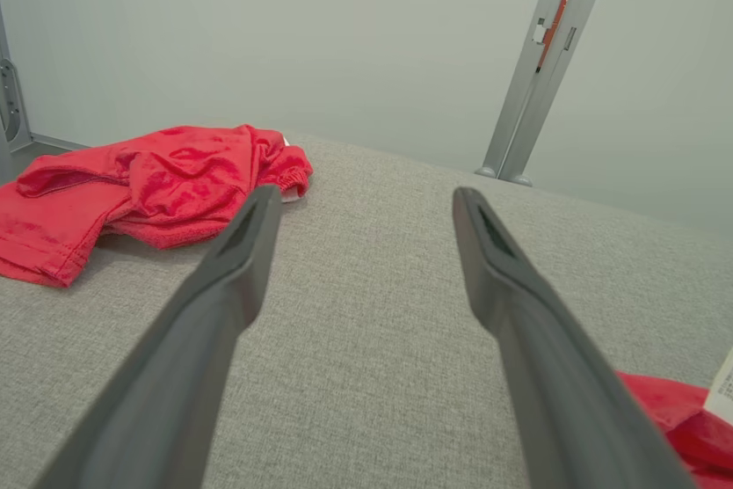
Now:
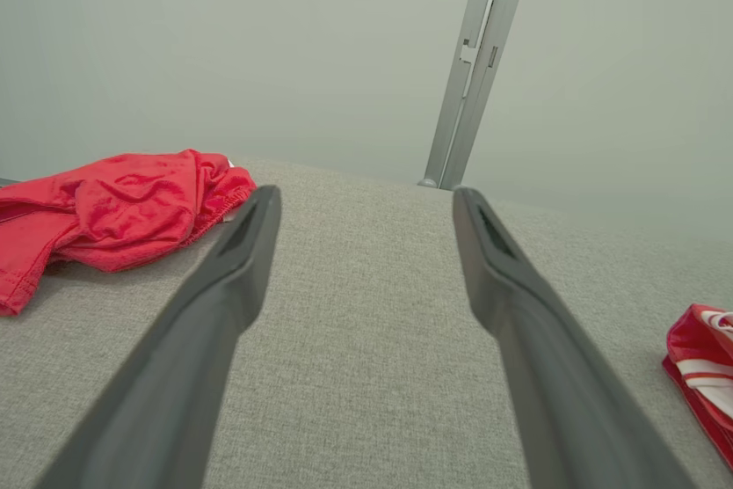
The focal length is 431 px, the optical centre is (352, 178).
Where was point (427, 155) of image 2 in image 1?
[489, 140]
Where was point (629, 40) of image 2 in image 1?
[732, 25]
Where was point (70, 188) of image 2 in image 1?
[125, 160]
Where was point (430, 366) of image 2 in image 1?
[494, 383]
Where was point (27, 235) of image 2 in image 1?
[81, 205]
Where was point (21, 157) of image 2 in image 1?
[86, 123]
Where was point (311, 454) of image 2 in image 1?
[360, 471]
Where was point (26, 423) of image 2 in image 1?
[69, 403]
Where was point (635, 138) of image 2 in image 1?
[728, 137]
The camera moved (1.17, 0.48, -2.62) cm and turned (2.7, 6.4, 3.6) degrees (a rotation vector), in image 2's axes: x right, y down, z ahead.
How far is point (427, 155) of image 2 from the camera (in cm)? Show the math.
Match in image 1: (489, 140)
Lens distortion: small
With the camera's turn undone = (489, 140) rotated by (-2.7, -6.4, -3.6) degrees = (435, 154)
Parallax in x = 435 − 427 = 8 px, too small to triangulate
Depth by eye ≈ 81.2 cm
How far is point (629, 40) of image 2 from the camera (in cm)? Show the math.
Match in image 1: (732, 25)
Lens distortion: too large to triangulate
Depth by eye ≈ 69.4 cm
